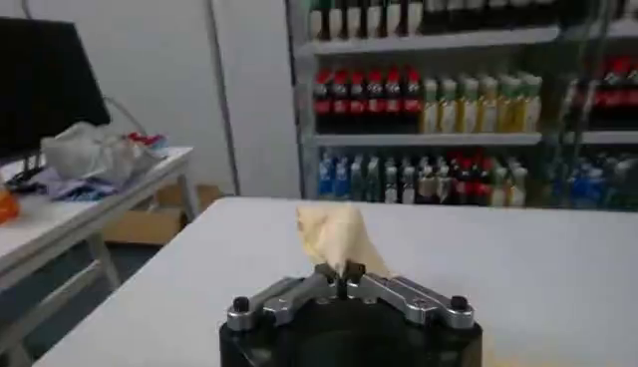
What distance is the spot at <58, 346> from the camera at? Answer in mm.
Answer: 375 mm
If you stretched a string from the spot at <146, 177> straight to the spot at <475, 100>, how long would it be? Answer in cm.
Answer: 117.3 cm
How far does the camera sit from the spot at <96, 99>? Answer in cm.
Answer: 111.0 cm
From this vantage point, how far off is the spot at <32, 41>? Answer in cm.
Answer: 89.1 cm
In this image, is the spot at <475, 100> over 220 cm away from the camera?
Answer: no
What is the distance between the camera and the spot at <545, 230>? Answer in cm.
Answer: 53.3 cm
